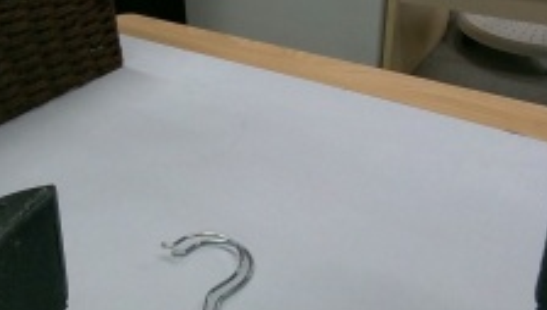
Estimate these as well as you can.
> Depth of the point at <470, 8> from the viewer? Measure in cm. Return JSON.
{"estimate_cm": 142.2}
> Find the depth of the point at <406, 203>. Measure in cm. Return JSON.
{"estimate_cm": 36.5}
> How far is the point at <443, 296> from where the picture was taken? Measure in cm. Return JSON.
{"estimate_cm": 29.8}
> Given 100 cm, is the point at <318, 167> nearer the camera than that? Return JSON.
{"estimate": true}
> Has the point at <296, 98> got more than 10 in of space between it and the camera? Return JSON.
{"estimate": true}
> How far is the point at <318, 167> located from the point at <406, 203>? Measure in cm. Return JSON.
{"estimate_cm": 7.2}
